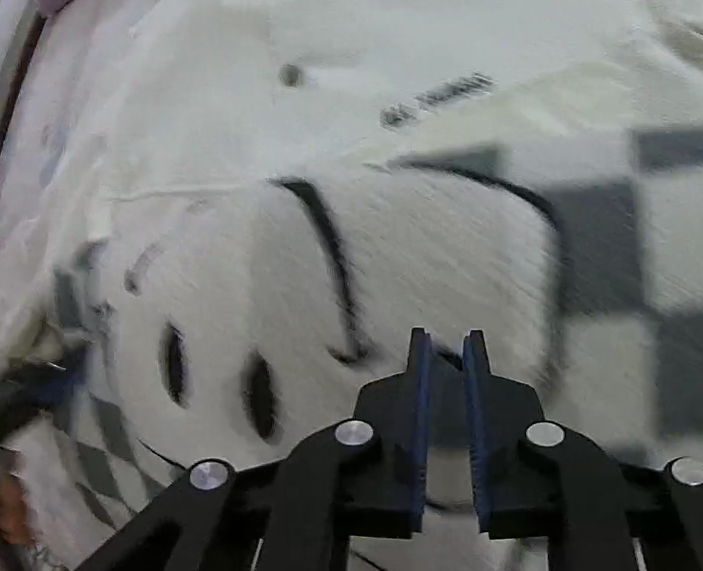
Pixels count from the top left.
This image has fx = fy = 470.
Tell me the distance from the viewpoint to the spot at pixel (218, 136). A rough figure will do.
I'd say 14 inches.
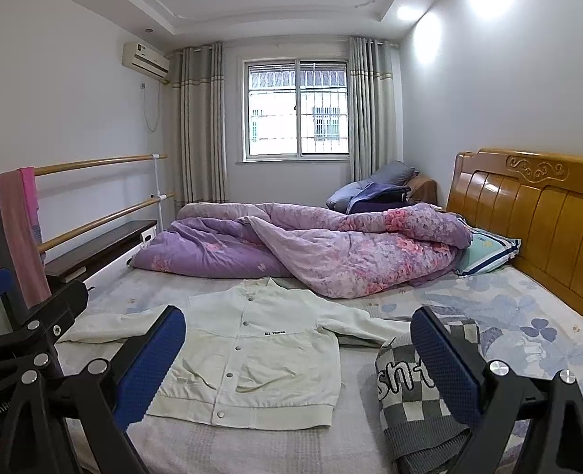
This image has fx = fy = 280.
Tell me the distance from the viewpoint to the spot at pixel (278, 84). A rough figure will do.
I'd say 134 inches.
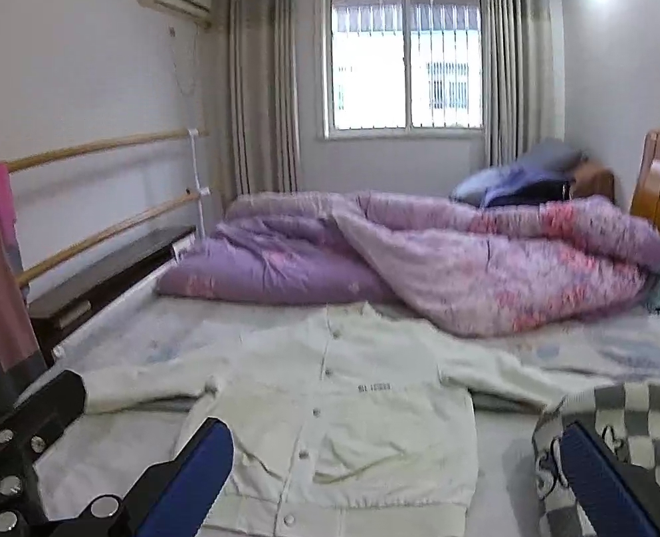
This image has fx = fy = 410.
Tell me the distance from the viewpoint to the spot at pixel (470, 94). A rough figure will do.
I'd say 129 inches.
